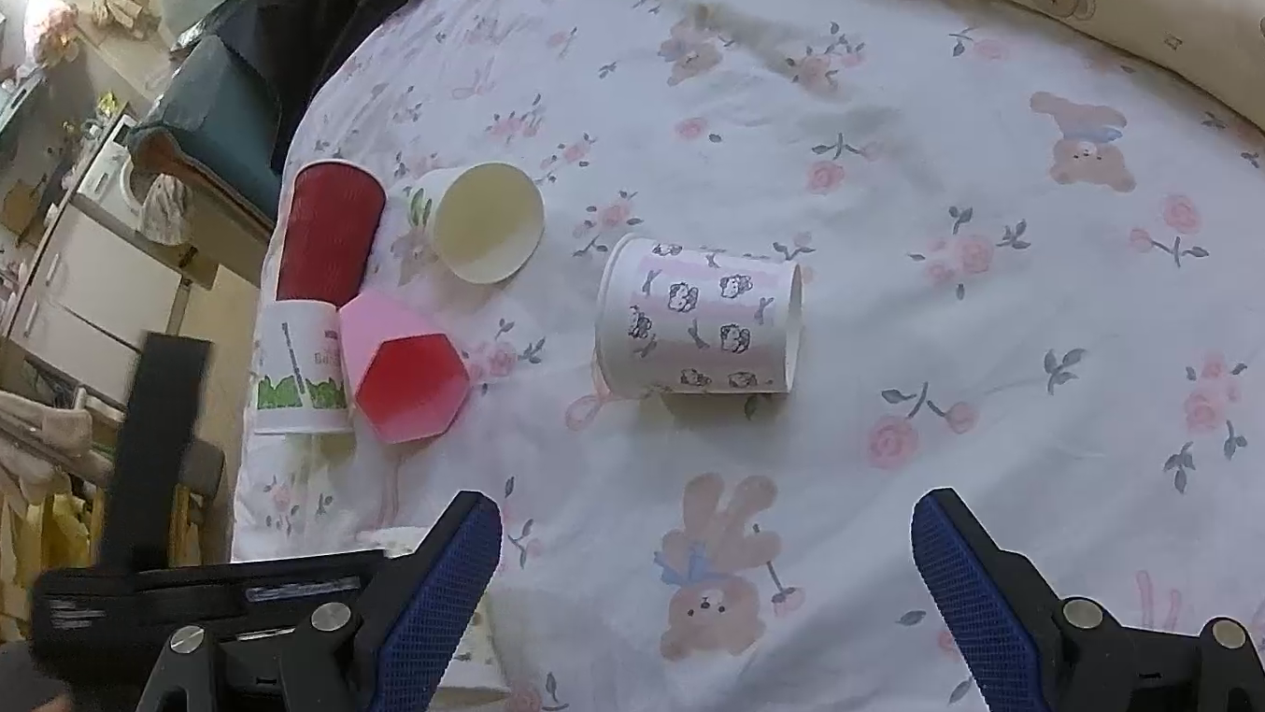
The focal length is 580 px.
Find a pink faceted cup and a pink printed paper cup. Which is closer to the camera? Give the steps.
Pink faceted cup: pixel (407, 379), depth ≈ 27.1 cm
Pink printed paper cup: pixel (702, 328), depth ≈ 21.0 cm
Depths: 21.0 < 27.1
Closer to the camera: pink printed paper cup
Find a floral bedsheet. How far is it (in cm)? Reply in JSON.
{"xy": [916, 169], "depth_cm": 26.1}
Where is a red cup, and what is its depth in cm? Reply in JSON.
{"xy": [328, 230], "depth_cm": 35.7}
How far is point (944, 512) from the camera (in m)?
0.101
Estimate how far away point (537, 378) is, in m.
0.294
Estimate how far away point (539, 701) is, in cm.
21.2
